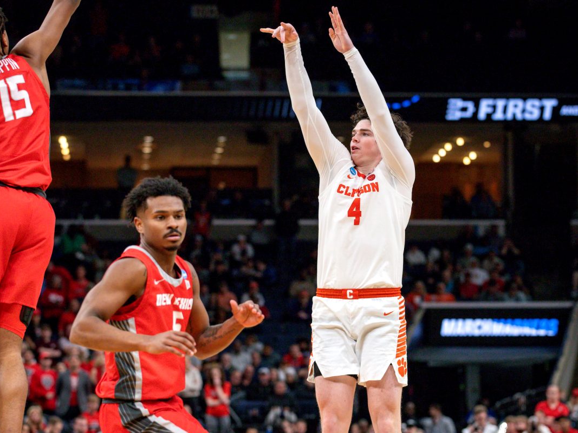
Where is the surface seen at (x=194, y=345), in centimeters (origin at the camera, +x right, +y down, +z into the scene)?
(-46, 62, 424)

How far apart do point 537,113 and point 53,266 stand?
13.4 meters

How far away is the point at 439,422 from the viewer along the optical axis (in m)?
16.7

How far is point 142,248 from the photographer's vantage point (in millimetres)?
5020

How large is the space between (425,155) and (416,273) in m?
10.0

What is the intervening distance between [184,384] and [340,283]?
132 cm

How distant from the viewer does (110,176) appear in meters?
34.3

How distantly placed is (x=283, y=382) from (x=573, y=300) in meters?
10.0

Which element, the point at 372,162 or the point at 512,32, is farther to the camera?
the point at 512,32

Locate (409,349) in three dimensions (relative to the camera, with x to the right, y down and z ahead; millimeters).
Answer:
(3029, 3364, 22185)

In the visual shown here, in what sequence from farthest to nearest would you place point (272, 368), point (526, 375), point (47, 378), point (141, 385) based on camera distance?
point (526, 375)
point (272, 368)
point (47, 378)
point (141, 385)

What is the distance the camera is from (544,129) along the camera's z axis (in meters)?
30.3

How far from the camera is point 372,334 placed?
581 cm

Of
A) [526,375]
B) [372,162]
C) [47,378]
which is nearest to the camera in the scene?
[372,162]

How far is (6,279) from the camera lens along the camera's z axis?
195 inches

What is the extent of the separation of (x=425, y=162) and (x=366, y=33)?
350 inches

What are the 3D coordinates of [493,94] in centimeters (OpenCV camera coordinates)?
(550, -327, 2369)

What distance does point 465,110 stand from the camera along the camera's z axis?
23.9 m

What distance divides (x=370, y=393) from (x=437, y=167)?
29.0 meters

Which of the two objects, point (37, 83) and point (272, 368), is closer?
point (37, 83)

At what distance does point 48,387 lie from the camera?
15318mm

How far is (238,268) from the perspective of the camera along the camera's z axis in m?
23.7

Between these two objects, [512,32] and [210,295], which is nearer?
[210,295]
